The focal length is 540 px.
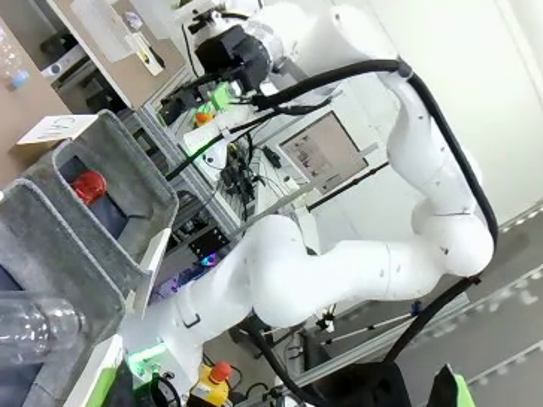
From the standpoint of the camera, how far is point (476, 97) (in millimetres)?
3393

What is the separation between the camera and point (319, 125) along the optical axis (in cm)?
274.4

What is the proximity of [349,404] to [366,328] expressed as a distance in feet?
4.060

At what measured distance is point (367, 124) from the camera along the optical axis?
337.6 cm

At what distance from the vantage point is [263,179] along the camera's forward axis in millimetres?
2538

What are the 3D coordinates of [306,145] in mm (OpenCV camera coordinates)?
(183, -303, 2797)

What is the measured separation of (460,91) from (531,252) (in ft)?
4.011

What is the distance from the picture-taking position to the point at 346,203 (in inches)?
138.76

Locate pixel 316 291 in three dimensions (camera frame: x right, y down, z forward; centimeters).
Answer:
(7.6, 14.5, 88.5)

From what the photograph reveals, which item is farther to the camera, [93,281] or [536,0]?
[536,0]

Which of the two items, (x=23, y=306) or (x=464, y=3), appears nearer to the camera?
(x=23, y=306)

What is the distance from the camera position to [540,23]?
9.449 ft

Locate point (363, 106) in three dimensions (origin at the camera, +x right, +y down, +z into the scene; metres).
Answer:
(0.574, -0.610, 3.327)

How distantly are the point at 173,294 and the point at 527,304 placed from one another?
289.0cm

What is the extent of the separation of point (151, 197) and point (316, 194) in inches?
82.77

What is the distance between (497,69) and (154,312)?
310.2cm

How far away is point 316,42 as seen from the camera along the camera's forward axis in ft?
2.642

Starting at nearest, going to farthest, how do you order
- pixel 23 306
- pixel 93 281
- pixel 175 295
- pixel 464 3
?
pixel 23 306
pixel 93 281
pixel 175 295
pixel 464 3

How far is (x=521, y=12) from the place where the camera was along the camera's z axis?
3.035 meters

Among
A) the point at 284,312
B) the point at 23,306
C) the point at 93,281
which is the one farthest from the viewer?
the point at 284,312

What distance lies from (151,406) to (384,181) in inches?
110.62

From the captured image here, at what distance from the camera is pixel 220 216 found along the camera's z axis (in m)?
2.061

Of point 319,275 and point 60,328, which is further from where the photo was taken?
point 319,275
